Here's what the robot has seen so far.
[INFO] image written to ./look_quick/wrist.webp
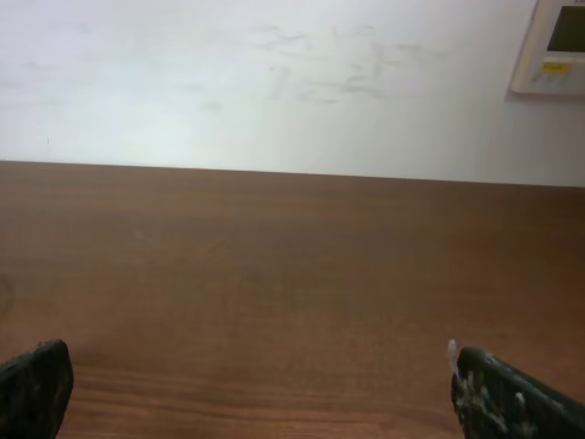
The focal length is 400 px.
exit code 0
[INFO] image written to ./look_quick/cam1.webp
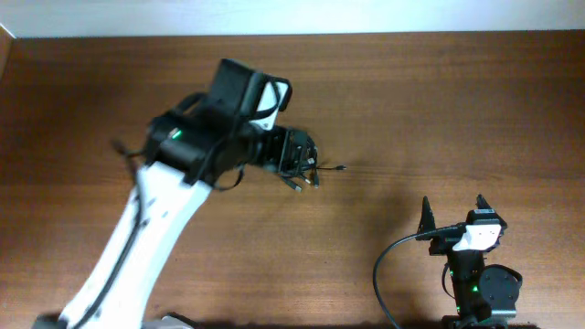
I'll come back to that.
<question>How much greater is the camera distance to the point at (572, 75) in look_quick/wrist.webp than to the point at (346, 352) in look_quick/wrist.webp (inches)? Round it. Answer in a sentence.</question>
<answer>It's 9 inches deeper.</answer>
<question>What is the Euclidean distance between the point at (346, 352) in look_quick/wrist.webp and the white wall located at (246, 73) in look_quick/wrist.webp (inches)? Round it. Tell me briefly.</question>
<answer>About 16 inches apart.</answer>
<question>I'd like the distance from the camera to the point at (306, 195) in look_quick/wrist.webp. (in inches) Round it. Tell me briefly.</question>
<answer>Roughly 22 inches.</answer>
